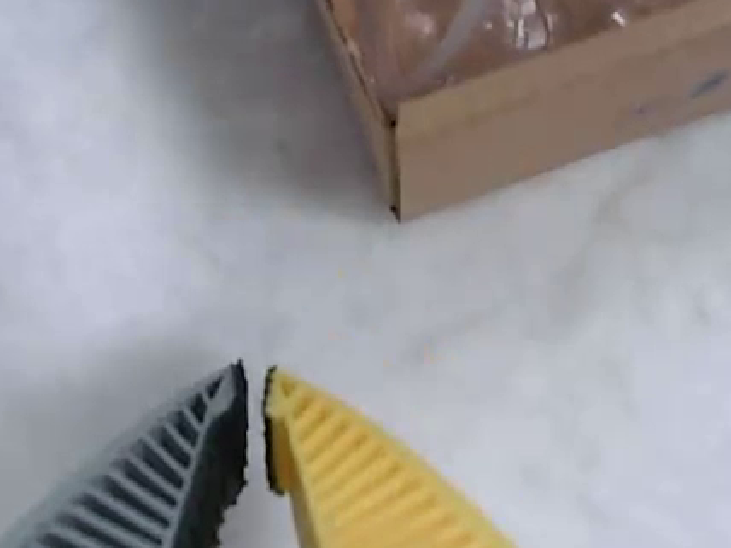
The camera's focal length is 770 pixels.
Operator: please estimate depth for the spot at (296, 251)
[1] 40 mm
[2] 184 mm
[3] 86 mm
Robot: [2]
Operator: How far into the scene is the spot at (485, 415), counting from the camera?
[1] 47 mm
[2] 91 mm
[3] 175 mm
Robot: [3]
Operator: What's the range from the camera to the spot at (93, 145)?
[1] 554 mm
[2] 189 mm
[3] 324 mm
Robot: [2]
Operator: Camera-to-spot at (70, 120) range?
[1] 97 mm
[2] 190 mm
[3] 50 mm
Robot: [2]
